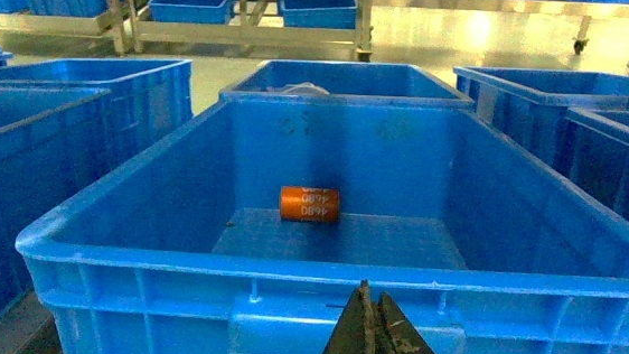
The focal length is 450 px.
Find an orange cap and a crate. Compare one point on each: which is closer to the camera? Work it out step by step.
Orange cap: pixel (300, 203), depth ≈ 59.6 cm
Crate: pixel (524, 102), depth ≈ 67.7 cm
Depths: 59.6 < 67.7
Closer: orange cap
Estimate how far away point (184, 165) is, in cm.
41.5
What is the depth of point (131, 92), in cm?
73.1
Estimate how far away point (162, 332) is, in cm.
21.8
